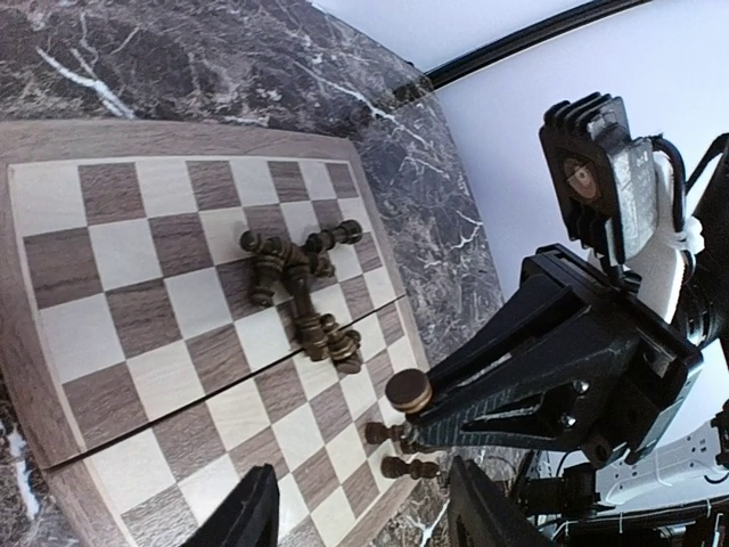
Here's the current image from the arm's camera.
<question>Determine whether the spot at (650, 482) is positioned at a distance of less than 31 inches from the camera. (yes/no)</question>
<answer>yes</answer>
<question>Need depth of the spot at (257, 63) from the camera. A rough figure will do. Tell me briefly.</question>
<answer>Looks like 12 inches.</answer>
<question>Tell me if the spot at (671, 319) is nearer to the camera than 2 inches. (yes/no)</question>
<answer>no</answer>
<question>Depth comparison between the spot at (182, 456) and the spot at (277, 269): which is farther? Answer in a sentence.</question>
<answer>My answer is the spot at (277, 269).</answer>
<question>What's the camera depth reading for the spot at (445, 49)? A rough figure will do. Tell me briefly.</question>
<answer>Somewhere near 25 inches.</answer>
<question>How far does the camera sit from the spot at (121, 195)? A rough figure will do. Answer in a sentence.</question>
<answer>The depth is 6 inches.</answer>
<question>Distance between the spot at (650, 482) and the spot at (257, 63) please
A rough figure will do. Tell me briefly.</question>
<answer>About 25 inches, straight-line.</answer>
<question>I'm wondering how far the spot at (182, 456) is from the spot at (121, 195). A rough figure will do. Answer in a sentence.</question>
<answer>That's roughly 5 inches.</answer>
